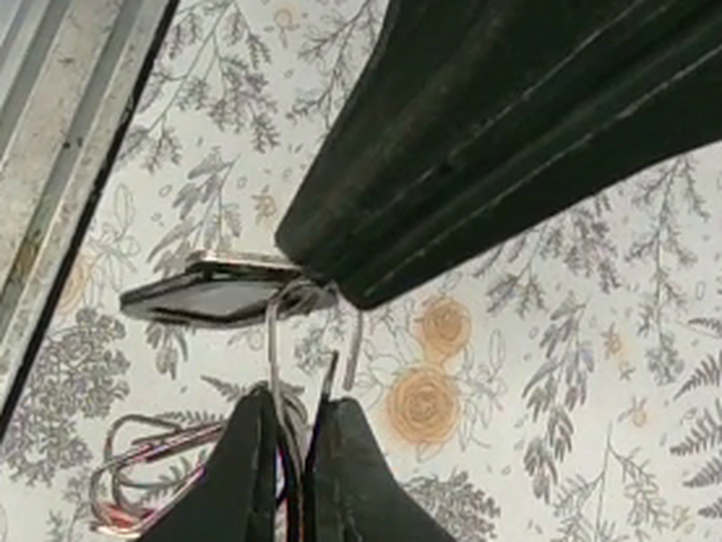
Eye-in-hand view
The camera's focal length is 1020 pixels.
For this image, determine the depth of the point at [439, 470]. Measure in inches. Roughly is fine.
20 inches
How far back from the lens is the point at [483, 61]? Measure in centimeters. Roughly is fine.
10 centimeters
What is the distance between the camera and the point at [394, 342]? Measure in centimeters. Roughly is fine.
50 centimeters
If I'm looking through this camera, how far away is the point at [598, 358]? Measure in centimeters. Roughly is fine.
55 centimeters
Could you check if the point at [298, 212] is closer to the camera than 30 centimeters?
Yes
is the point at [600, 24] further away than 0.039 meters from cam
Yes
